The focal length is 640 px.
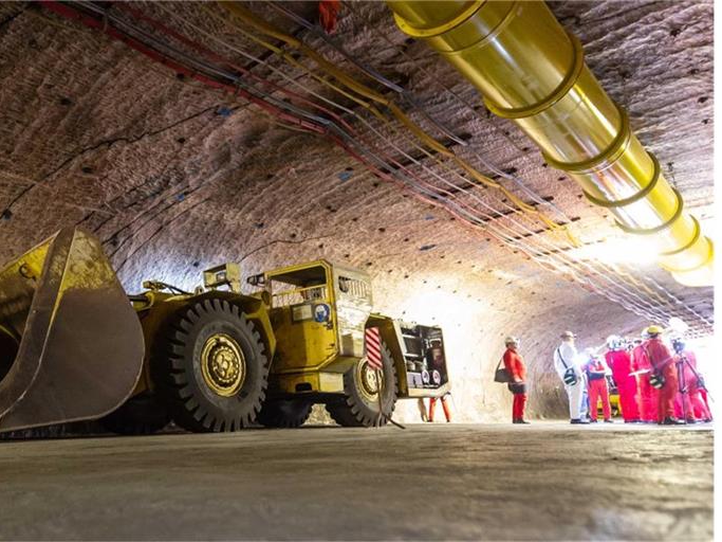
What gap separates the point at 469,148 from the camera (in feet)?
21.0

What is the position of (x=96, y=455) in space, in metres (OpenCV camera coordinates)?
(-1.21, 0.84, 2.90)

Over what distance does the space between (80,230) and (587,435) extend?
123 inches

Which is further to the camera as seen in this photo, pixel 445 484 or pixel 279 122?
pixel 279 122

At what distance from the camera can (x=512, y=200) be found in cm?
773

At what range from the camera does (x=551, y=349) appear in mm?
15928

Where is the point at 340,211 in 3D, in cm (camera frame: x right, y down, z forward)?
(-24, -71, 762)

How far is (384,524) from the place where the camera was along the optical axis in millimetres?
1087

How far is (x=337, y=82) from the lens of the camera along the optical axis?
523 centimetres

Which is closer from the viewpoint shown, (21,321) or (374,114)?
(21,321)

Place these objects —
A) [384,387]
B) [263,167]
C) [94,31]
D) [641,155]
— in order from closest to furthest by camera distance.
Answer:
1. [94,31]
2. [641,155]
3. [263,167]
4. [384,387]

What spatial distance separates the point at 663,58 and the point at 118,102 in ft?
13.9

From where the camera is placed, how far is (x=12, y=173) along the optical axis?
532 cm

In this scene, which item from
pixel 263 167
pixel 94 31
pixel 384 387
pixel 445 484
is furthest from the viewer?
pixel 384 387

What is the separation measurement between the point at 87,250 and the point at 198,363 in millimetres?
1972

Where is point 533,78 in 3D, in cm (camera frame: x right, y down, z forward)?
(98, -109, 365)

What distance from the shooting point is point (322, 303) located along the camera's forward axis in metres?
6.57

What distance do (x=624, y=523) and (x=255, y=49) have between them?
4332 mm

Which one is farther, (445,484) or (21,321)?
(21,321)

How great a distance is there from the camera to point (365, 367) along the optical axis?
24.9 ft

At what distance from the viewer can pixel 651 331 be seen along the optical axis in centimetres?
883

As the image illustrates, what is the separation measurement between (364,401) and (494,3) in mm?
5153

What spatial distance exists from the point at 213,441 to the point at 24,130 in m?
2.97
